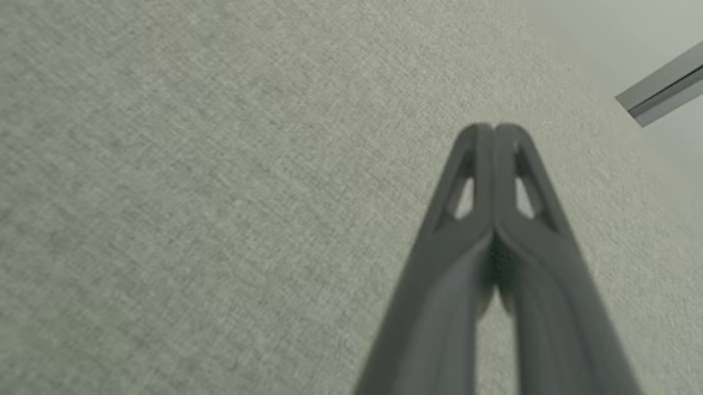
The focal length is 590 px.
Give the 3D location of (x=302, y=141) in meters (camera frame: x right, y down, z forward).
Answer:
(-0.016, -0.020, 0.212)

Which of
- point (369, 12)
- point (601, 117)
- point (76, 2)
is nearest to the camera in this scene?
point (76, 2)

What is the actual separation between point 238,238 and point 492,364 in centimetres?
9.8

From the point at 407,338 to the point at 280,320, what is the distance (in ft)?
0.389

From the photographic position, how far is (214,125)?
19.8 cm

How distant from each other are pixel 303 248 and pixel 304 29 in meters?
0.093

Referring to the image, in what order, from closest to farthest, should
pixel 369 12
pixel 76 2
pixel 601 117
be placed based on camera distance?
pixel 76 2, pixel 369 12, pixel 601 117

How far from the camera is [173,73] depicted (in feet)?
0.650

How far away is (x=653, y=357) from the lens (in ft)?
0.883

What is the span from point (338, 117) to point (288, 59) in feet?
0.094

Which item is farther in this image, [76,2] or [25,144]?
[76,2]

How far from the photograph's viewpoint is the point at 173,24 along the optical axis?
20.6 cm

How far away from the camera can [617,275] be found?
0.932 ft

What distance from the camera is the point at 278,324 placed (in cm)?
18.1

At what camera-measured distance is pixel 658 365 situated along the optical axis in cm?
26.9

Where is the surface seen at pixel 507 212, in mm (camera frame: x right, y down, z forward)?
(21, 2, 81)

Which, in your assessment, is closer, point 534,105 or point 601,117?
point 534,105

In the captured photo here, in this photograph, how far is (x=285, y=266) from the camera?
0.189 metres

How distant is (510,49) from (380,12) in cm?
10.7

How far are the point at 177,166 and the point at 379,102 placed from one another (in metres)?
0.088

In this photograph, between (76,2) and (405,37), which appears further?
(405,37)

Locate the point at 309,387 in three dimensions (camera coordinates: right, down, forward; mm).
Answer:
(-10, 51, 179)

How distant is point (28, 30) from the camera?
0.180 metres
